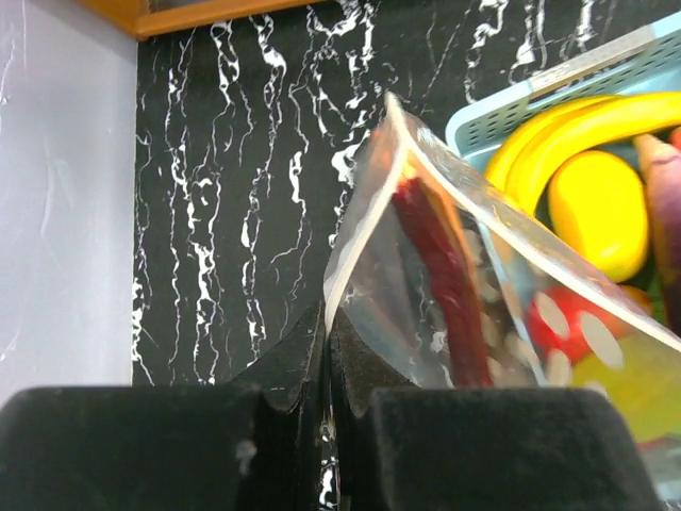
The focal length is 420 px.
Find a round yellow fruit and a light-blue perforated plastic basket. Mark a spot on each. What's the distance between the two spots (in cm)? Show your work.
Round yellow fruit: pixel (597, 196), depth ≈ 28.6 cm
Light-blue perforated plastic basket: pixel (642, 59), depth ≈ 29.4 cm
Gap across the image ≈ 10.6 cm
Depth gap = 29.4 - 28.6 = 0.8 cm
Total distance = sqrt(gap across the image^2 + depth gap^2) = sqrt(10.6^2 + 0.8^2) = 10.6 cm
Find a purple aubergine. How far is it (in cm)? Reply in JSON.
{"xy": [658, 157], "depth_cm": 28.5}
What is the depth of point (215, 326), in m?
0.462
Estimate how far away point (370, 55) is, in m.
0.407
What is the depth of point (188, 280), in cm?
47.1
